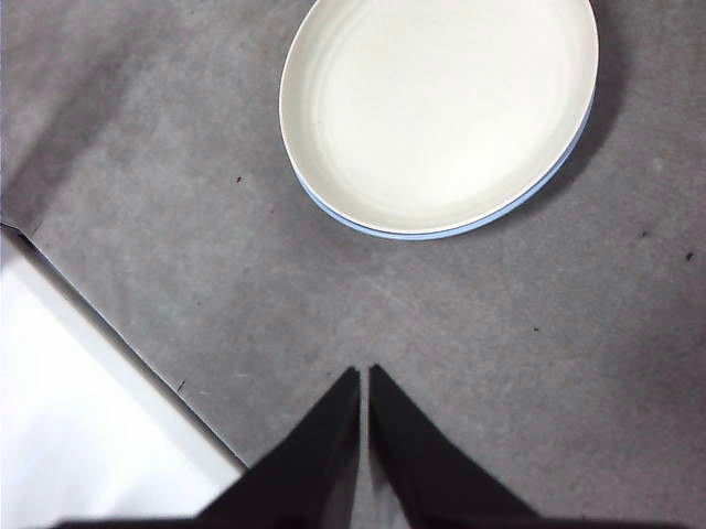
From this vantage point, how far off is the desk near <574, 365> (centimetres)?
The distance from the camera to the desk near <574, 365> is 27.2 centimetres.
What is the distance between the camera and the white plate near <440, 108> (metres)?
The range from the camera to the white plate near <440, 108> is 0.335 metres.
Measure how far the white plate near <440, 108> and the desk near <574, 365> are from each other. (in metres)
The vector from the white plate near <440, 108> to the desk near <574, 365> has a length of 0.183 metres.
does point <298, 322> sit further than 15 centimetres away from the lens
yes
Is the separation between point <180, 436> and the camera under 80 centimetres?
yes
